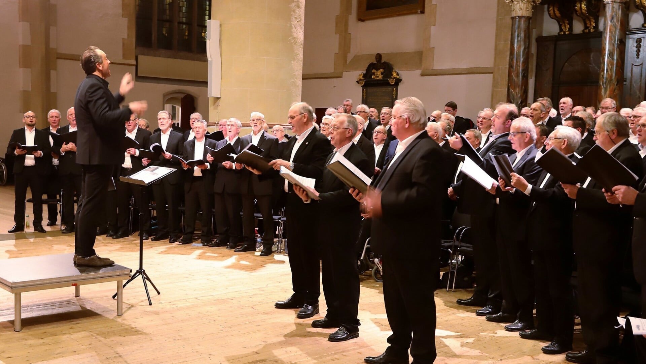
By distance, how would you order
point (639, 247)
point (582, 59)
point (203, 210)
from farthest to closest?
point (582, 59), point (203, 210), point (639, 247)

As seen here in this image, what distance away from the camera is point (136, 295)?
5195 mm

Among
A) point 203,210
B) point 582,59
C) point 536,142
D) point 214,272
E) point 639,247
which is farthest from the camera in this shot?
point 582,59

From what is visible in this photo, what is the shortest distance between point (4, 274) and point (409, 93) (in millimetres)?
10853

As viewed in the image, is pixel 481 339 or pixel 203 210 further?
pixel 203 210

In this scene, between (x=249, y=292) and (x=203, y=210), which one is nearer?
(x=249, y=292)

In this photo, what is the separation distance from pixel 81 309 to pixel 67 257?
420 millimetres

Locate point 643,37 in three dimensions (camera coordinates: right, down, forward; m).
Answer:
(5.46, -2.46, 10.33)

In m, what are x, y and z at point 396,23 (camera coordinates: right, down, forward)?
(1.72, -3.72, 14.20)

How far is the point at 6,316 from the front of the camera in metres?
4.47

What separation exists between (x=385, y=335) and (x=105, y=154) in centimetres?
232

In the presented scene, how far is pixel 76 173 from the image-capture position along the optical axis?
8.14 m

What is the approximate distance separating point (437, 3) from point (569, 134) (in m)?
9.89

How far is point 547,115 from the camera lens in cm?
704

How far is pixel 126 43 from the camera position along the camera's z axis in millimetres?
15273

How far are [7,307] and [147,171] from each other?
1.49 m

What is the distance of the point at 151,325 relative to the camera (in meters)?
4.38

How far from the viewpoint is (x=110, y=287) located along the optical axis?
539 centimetres

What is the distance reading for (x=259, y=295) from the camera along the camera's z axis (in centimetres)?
532

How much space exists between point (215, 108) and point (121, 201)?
70.2 inches

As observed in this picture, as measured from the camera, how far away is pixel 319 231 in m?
4.36

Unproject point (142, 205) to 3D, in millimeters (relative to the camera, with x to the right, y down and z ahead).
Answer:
(-1527, 195, 5113)

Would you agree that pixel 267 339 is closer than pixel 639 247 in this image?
No
